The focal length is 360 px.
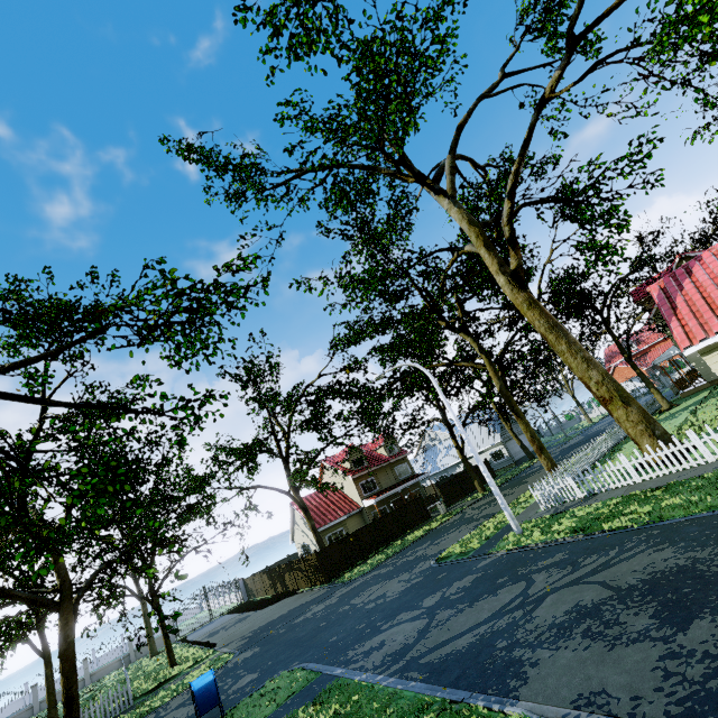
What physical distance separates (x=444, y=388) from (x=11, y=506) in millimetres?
33465

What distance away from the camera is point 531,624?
772 cm

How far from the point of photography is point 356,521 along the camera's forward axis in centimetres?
3497

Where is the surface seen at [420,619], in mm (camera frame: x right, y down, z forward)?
(1856, 7918, 10898)

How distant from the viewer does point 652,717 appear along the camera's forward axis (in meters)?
4.43

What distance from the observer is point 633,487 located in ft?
42.7

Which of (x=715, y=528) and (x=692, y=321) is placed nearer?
(x=715, y=528)

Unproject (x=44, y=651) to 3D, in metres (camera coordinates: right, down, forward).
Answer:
(-17.53, 16.28, 20.00)

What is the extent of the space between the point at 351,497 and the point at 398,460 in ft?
22.7

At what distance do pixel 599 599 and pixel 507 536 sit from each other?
812 centimetres

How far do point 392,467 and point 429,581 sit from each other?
993 inches

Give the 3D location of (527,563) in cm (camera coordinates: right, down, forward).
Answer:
(524, 636, 1115)

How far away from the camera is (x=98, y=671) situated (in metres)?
31.9

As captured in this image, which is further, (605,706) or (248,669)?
(248,669)

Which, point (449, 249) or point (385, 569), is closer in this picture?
point (385, 569)

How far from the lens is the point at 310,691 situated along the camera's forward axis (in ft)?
31.7

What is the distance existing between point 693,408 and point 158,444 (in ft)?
95.3

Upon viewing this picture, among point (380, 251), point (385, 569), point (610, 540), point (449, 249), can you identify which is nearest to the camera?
point (610, 540)

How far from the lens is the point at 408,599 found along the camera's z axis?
43.6 ft

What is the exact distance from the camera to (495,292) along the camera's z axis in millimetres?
24297

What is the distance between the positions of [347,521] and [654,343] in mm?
59461

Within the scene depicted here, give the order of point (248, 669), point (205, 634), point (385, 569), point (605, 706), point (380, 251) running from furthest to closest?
point (205, 634) > point (380, 251) > point (385, 569) > point (248, 669) > point (605, 706)

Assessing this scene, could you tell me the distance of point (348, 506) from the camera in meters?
35.3
